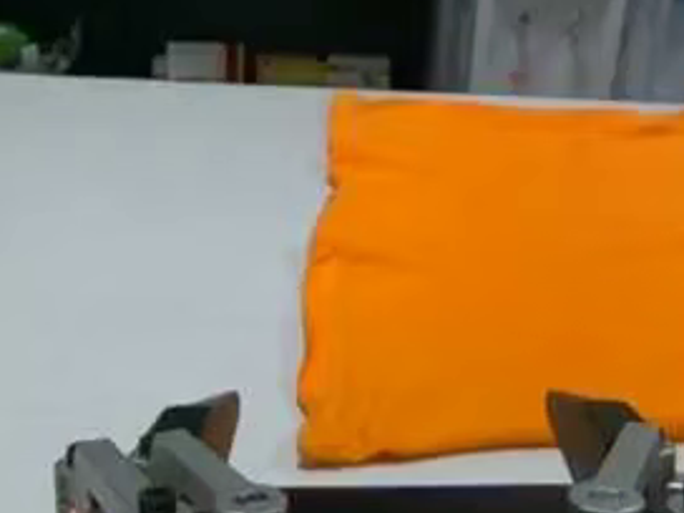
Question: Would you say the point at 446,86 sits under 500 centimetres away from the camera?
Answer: yes

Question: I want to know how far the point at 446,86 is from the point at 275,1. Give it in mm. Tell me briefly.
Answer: The straight-line distance between the point at 446,86 and the point at 275,1 is 456 millimetres.

